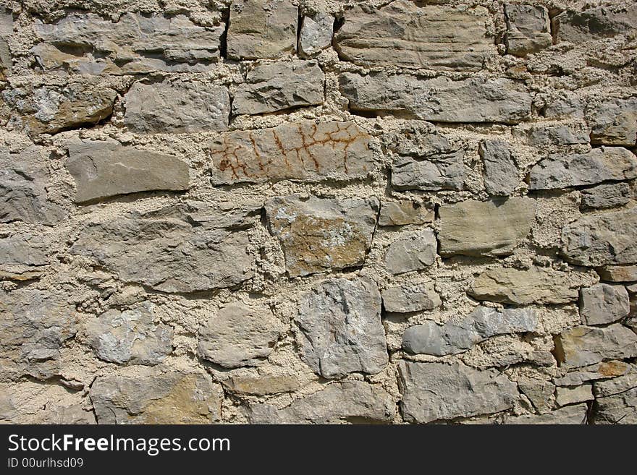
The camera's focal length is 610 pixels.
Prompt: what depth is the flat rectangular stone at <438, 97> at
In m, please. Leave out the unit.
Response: 1.35

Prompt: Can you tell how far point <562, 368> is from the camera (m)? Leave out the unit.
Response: 1.40

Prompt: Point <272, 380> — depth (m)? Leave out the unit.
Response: 1.31

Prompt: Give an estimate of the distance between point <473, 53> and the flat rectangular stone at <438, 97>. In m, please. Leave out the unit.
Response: 0.13

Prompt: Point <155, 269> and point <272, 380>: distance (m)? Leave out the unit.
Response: 0.34

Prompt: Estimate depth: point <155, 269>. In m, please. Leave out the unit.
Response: 1.28

